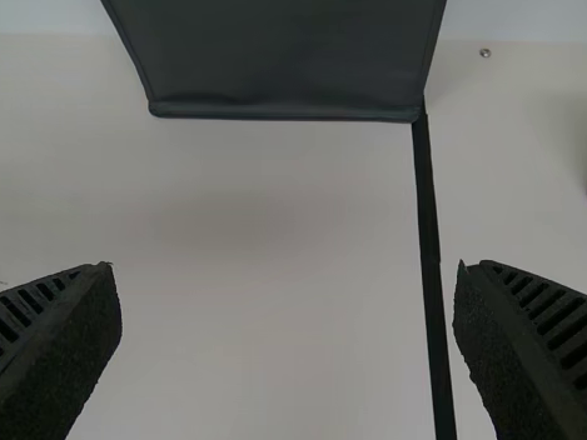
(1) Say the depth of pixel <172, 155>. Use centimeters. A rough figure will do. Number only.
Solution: 53
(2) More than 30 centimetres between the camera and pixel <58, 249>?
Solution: yes
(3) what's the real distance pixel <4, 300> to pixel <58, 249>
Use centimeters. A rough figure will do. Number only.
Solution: 42
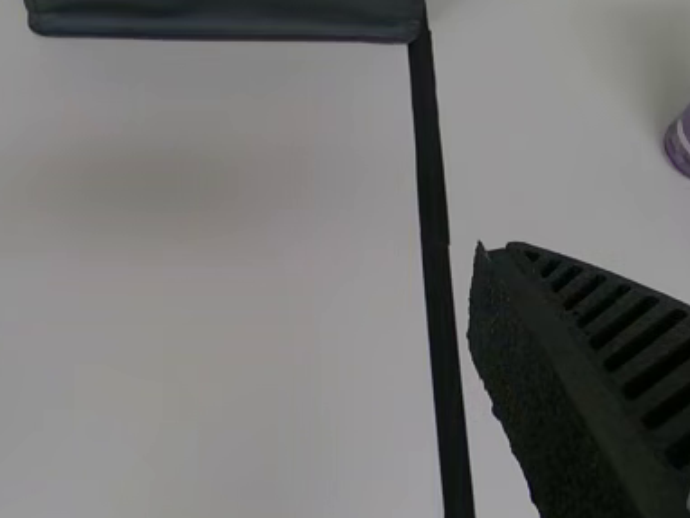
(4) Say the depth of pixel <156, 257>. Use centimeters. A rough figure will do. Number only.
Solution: 46
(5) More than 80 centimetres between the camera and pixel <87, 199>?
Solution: no
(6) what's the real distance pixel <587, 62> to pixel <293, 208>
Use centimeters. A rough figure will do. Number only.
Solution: 26
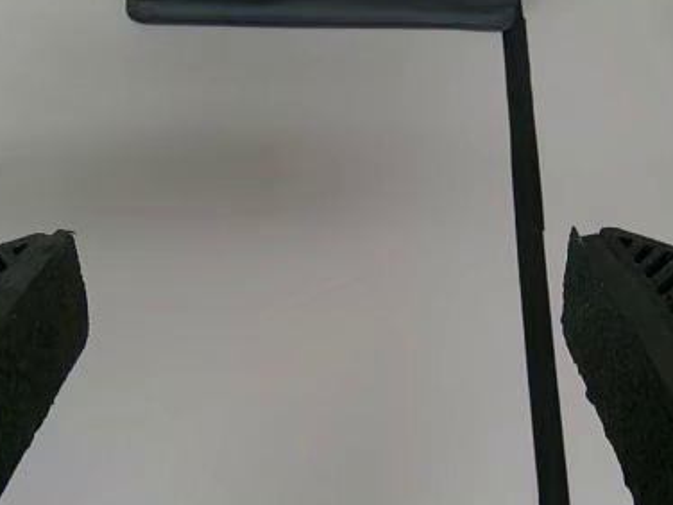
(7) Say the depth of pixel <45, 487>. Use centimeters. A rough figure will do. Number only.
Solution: 42
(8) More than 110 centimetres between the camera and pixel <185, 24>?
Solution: no
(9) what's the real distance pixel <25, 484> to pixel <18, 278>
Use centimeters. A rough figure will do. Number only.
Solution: 37
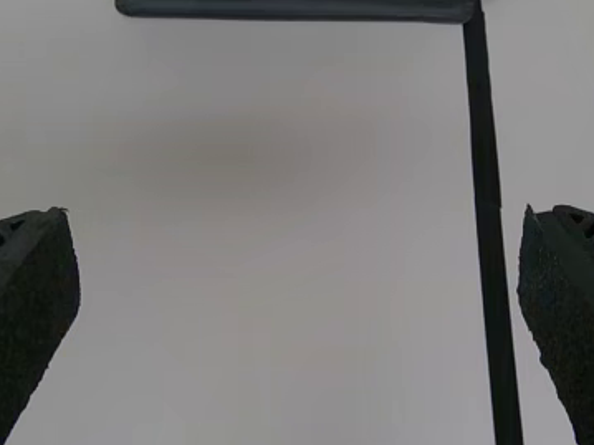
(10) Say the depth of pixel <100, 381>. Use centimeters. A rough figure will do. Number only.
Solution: 43
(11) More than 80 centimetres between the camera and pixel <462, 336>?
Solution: no
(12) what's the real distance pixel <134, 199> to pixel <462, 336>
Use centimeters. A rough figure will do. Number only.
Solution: 25
